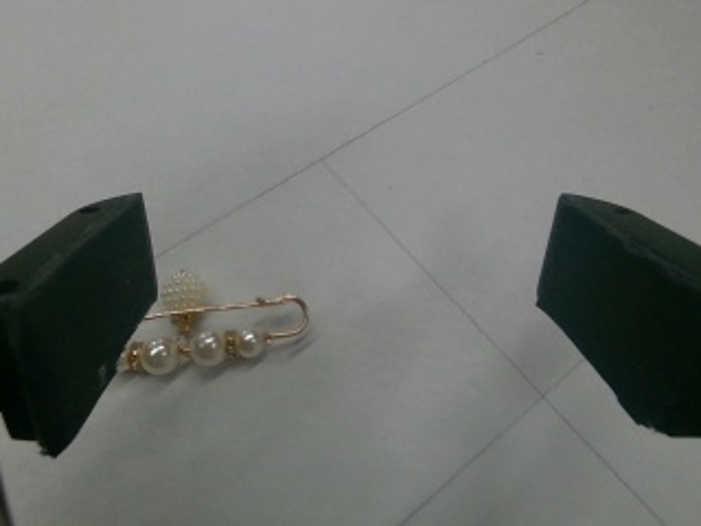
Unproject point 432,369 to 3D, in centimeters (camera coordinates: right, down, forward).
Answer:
(2.1, 2.8, 12.5)

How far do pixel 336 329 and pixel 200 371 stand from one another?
0.037m

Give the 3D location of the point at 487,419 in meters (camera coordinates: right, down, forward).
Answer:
(0.034, 0.039, 0.120)

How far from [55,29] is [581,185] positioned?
197mm

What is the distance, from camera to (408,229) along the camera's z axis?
143mm

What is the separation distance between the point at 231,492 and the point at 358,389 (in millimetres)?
39

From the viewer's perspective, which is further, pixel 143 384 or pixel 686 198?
pixel 686 198

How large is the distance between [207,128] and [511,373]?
0.119m

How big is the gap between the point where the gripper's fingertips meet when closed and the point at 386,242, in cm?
3.6

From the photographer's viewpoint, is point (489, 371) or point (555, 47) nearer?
point (489, 371)

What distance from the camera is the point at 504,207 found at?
14.9 cm

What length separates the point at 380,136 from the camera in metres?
0.158

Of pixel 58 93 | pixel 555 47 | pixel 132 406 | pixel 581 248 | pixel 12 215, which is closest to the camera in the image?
pixel 581 248

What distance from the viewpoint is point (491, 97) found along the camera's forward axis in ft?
0.553

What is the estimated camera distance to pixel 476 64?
0.175 m

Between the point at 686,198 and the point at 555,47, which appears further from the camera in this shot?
the point at 555,47

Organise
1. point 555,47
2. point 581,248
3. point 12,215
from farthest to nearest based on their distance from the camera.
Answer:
point 555,47 > point 12,215 > point 581,248

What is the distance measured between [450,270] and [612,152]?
2.84 inches

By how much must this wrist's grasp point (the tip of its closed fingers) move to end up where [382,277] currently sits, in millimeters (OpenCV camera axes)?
(13, 9, 28)

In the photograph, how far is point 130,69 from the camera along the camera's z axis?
166 millimetres

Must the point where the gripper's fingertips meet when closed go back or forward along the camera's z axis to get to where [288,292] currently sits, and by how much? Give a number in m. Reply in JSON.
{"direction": "forward", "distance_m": 0.024}

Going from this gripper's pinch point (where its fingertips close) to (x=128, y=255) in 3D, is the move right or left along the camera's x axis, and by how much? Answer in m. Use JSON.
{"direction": "left", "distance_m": 0.037}

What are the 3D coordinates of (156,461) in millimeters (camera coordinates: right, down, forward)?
(-47, 48, 110)

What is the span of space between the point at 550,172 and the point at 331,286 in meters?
0.080

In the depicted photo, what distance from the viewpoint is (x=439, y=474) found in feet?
0.374

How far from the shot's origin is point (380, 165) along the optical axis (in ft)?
0.501

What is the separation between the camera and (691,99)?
173 mm
